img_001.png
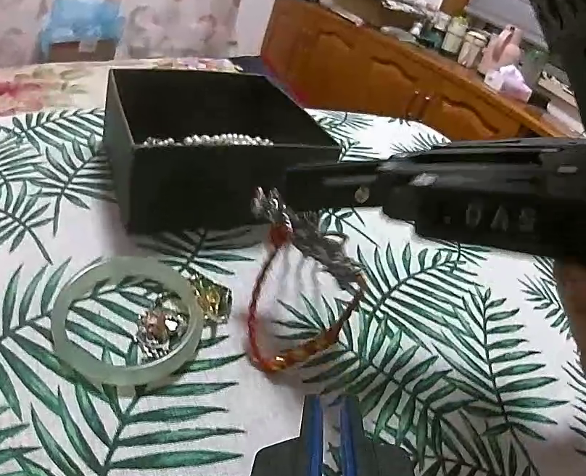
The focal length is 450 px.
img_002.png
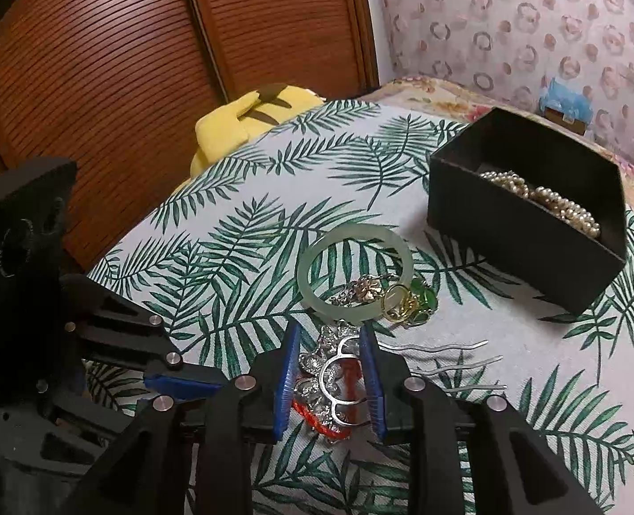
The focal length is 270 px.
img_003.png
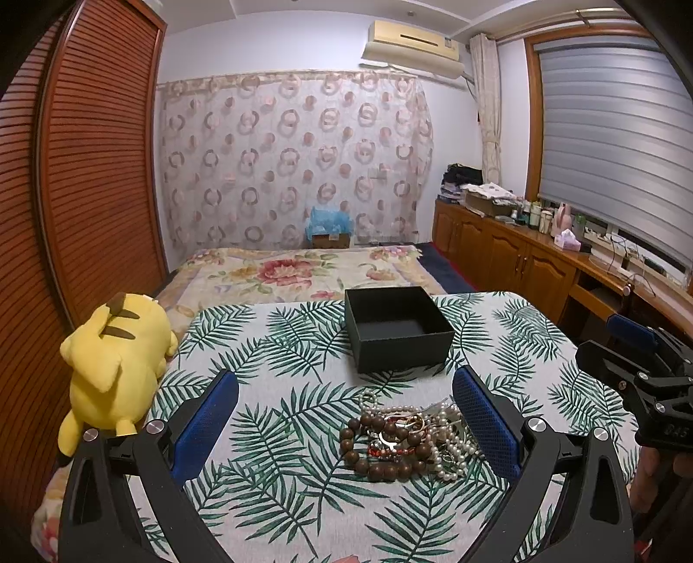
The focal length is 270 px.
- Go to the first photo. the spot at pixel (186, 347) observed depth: 0.19 m
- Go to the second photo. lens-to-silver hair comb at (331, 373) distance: 0.12 m
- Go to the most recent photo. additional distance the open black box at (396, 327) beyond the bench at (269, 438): 0.18 m
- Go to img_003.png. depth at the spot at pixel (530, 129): 1.37 m
